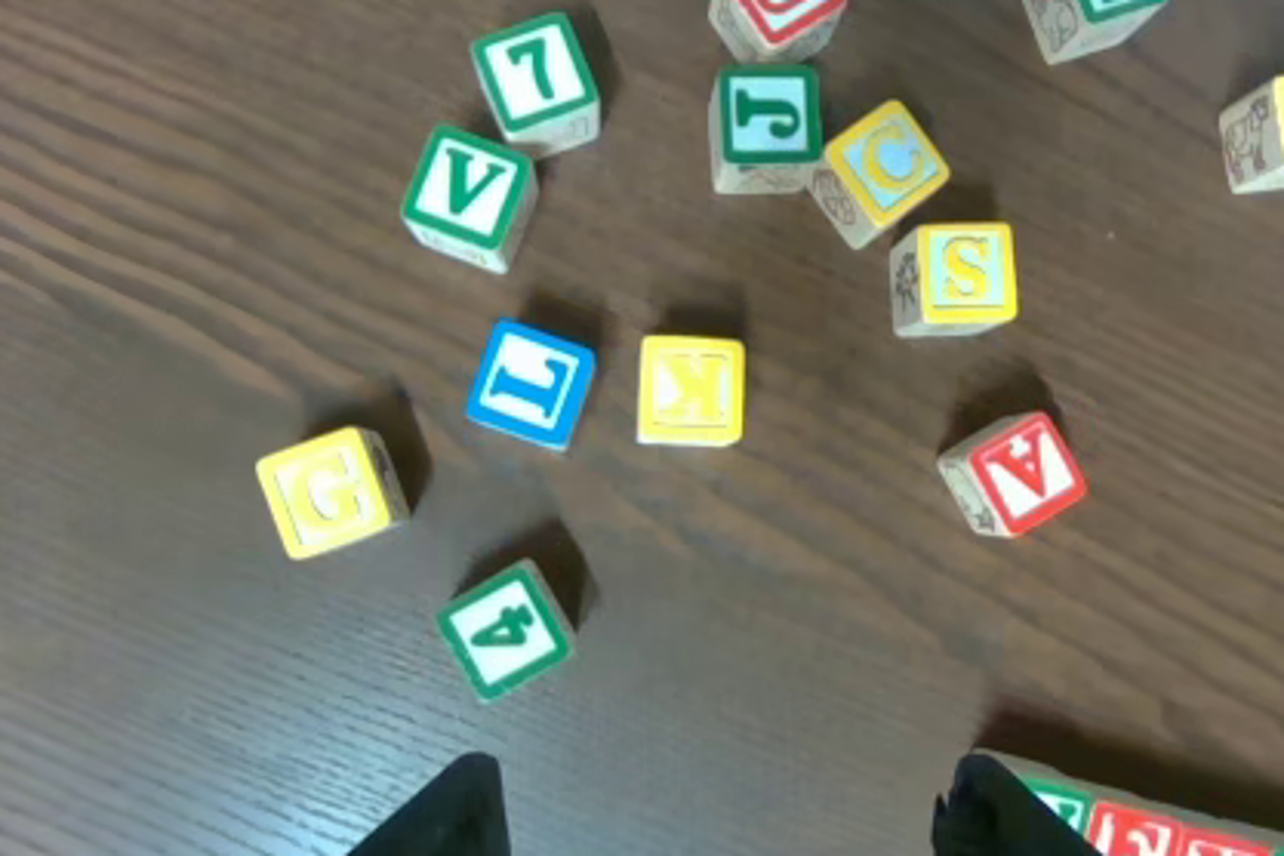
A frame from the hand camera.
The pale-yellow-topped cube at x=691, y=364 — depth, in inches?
11.5

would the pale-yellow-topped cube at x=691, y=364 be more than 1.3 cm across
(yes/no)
Yes.

